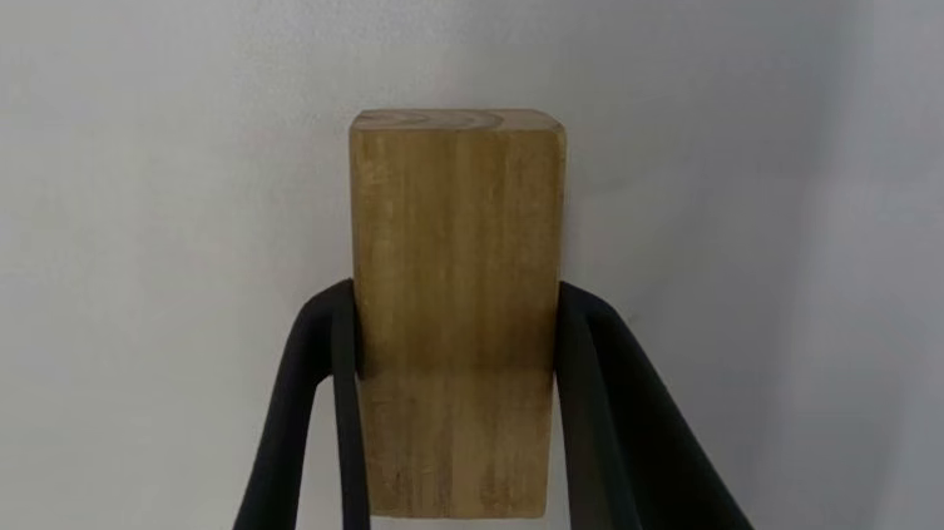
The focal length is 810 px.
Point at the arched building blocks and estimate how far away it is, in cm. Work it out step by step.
Position in the image: (454, 308)
Edge pixels: (359, 314), (555, 314)
Size in the image = 555 − 359 = 196 px
Actual size ≈ 2.8 cm
Depth = focal length × actual size ÷ size in the image = 810 × 2.8 ÷ 196 = 11.6 cm
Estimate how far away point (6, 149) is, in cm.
14.5
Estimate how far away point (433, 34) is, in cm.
13.2
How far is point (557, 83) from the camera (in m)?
0.132
